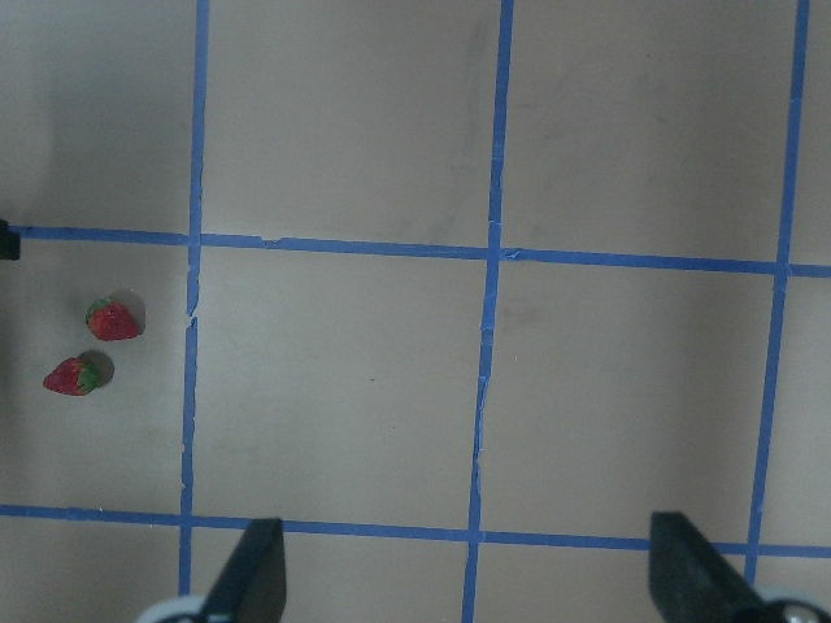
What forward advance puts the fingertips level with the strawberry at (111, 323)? about 31.1cm
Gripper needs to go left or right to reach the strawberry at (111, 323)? left
